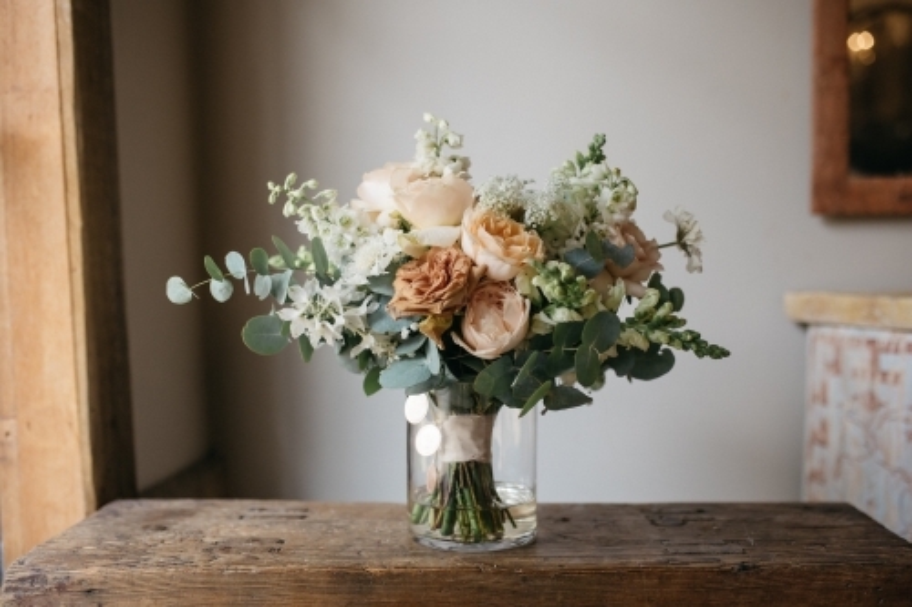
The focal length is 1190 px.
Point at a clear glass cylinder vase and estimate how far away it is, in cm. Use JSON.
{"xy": [469, 473], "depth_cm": 95.5}
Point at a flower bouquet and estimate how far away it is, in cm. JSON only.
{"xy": [469, 307], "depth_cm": 88.2}
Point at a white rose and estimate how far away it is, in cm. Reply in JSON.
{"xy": [431, 199], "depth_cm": 88.9}
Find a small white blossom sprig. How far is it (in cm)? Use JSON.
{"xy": [325, 219], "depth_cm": 93.0}
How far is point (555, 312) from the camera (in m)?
0.869
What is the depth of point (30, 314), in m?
1.097
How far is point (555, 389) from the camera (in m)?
0.905
